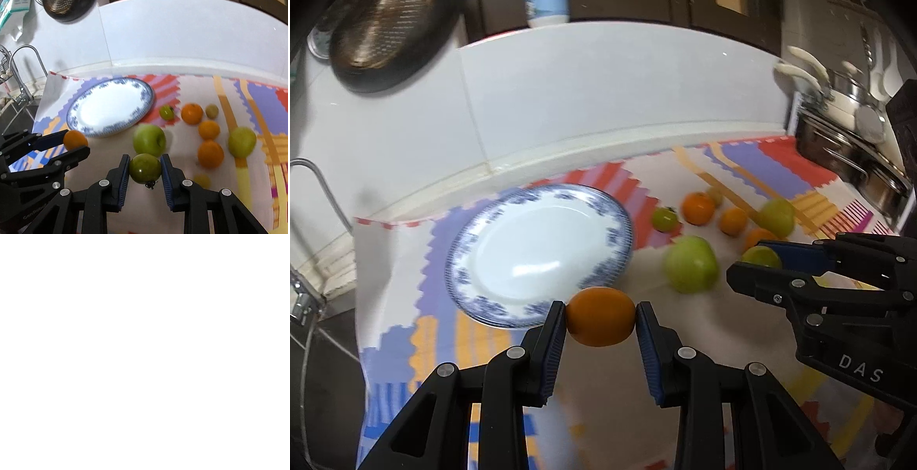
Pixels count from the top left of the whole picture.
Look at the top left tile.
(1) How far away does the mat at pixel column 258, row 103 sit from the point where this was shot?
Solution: 9.8 in
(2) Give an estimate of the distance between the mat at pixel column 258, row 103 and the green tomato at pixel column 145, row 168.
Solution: 13.4 in
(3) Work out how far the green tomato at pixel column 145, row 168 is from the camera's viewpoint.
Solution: 3.9 in
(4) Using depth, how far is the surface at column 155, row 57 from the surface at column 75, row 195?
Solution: 14.7 in
